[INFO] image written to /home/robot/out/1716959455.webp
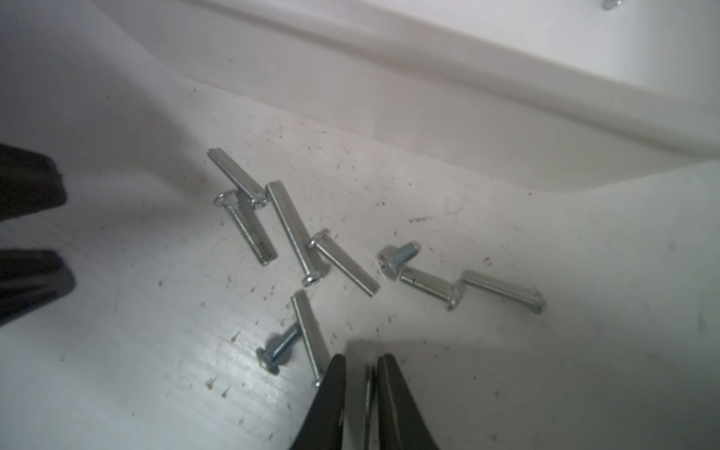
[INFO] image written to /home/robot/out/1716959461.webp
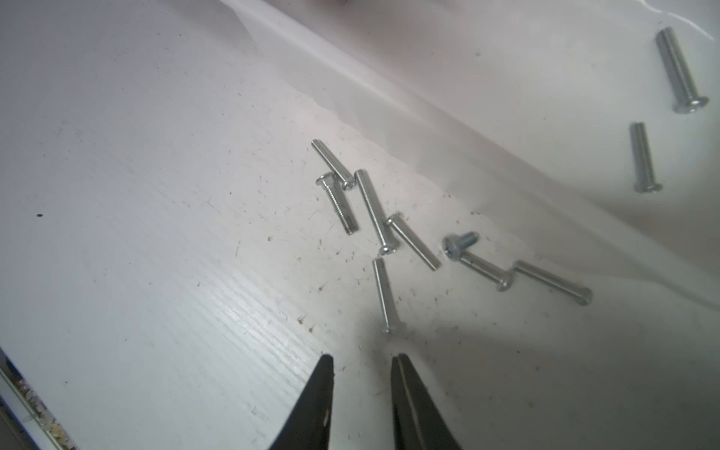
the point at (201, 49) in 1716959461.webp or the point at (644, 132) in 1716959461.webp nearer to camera The point at (644, 132) in 1716959461.webp.
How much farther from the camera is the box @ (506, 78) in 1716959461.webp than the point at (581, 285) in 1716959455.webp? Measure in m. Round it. 0.03 meters.
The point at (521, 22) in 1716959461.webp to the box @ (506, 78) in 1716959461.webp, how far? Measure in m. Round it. About 0.03 meters.
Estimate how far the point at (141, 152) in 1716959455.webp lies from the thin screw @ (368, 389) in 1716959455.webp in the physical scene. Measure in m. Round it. About 0.13 meters.
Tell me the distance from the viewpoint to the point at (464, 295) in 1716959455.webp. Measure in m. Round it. About 0.11 meters.
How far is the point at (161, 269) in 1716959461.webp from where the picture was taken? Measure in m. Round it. About 0.14 meters.
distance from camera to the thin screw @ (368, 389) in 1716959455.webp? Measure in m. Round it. About 0.10 meters.
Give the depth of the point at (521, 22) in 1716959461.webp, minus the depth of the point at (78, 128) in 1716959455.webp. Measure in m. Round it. 0.03 meters.
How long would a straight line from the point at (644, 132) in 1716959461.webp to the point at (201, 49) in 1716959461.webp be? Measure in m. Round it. About 0.25 meters.
